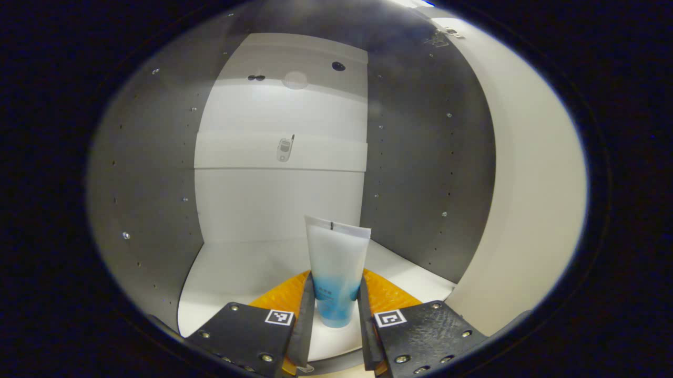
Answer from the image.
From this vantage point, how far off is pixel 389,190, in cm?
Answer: 30.6 cm.
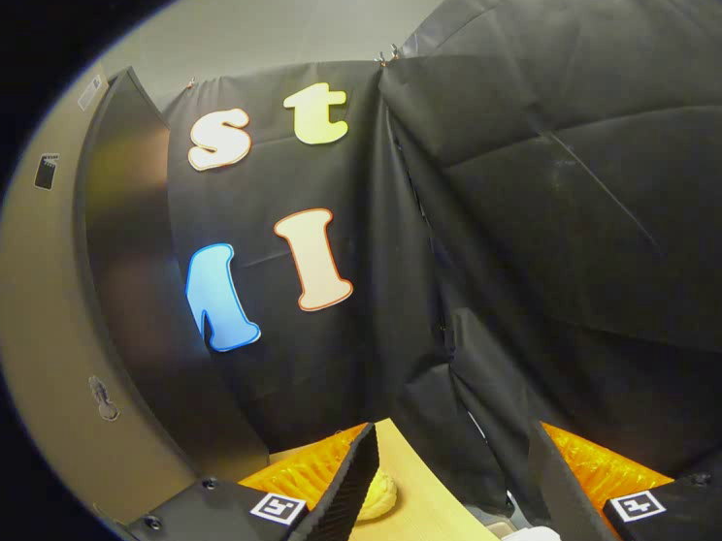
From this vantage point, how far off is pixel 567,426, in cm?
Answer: 53.8 cm.
